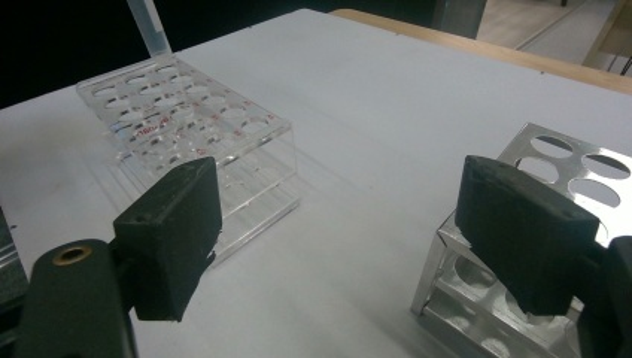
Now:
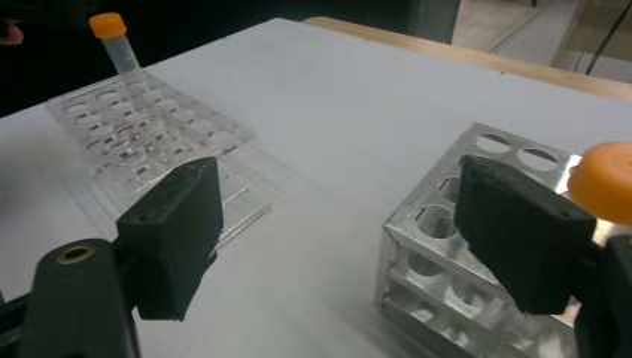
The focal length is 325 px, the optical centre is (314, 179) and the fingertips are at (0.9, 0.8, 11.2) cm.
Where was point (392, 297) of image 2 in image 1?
[434, 307]
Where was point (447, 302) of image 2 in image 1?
[496, 313]
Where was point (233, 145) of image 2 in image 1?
[268, 137]
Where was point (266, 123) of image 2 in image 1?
[295, 115]
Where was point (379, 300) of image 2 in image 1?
[417, 309]
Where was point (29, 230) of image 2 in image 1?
[53, 214]
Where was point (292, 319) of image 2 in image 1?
[323, 323]
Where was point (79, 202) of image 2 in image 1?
[105, 188]
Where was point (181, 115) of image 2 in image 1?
[213, 103]
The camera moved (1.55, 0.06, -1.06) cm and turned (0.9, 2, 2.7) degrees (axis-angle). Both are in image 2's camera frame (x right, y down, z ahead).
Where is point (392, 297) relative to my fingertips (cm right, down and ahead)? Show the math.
In image 1: (434, 307)
Lens distortion: small
Without the rotation = (434, 307) rotated by (-0.9, -2, -2.7) degrees = (428, 306)
Shift in x = 428 - 392 = 36 px
Pixels from centre = 428 - 314 = 114 px
Depth = (focal length * move right - pixels from centre * move ahead) / shift = (325 * 1.55 - 114 * (-1.06)) / 36 = (503.75 - (-120.84)) / 36 = 624.59 / 36 = 17.3 cm
Right of the camera = (x - centre x) * depth / focal length = (392 - 314) * 17.3 / 325 = 4.2 cm
Down from the camera = (y - centre y) * depth / focal length = (297 - 179) * 17.3 / 325 = 6.3 cm
Offset = (right, down, depth) - fingertips = (4.2, 6.3, 17.3) - (0.9, 0.8, 11.2) = (3.3, 5.5, 6.1) cm
Is that point where the fingertips would close? no
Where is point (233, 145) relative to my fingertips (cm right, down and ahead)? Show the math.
In image 1: (268, 137)
Lens distortion: small
Without the rotation = (268, 137) rotated by (-0.9, -2, -2.7) degrees = (255, 144)
Shift in x = 255 - 233 = 22 px
Pixels from centre = 255 - 314 = -59 px
Depth = (focal length * move right - pixels from centre * move ahead) / shift = (325 * 1.55 - (-59) * (-1.06)) / 22 = (503.75 - 62.54) / 22 = 441.21 / 22 = 20.1 cm
Right of the camera = (x - centre x) * depth / focal length = (233 - 314) * 20.1 / 325 = -5.0 cm
Down from the camera = (y - centre y) * depth / focal length = (145 - 179) * 20.1 / 325 = -2.1 cm
Offset = (right, down, depth) - fingertips = (-5.0, -2.1, 20.1) - (0.9, 0.8, 11.2) = (-5.9, -2.9, 8.9) cm
Is that point where the fingertips would close? no
